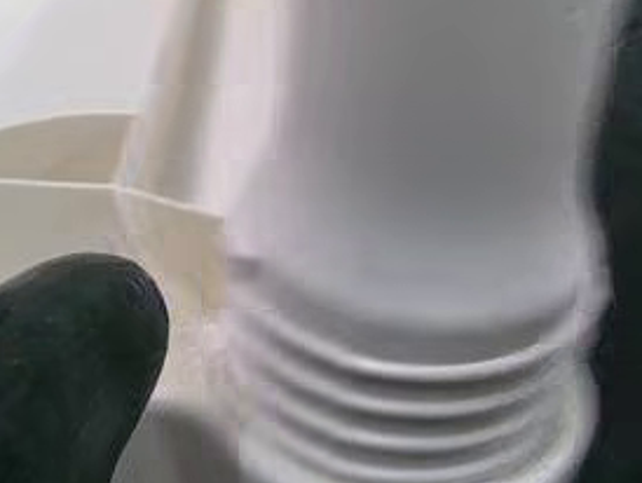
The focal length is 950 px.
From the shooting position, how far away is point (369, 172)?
0.097 m

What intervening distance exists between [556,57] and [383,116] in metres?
0.018

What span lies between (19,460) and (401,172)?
0.047 meters

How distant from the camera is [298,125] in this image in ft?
0.333

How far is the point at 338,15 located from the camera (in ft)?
0.298

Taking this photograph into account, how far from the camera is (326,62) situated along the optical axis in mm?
95

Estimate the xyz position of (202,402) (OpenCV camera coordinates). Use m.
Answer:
(-0.015, 0.020, 0.123)

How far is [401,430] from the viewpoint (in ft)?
0.358

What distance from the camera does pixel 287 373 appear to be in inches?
4.38

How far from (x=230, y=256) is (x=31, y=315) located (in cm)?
3.9

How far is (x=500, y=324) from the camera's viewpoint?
104 mm

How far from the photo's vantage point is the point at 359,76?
0.092m

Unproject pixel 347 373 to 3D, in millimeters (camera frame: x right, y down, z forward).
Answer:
(3, 15, 107)

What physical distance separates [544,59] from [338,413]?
46 millimetres

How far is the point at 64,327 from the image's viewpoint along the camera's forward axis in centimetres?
8.0

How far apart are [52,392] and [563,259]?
0.197 ft

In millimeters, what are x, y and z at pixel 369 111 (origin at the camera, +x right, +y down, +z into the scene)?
(5, -13, 94)
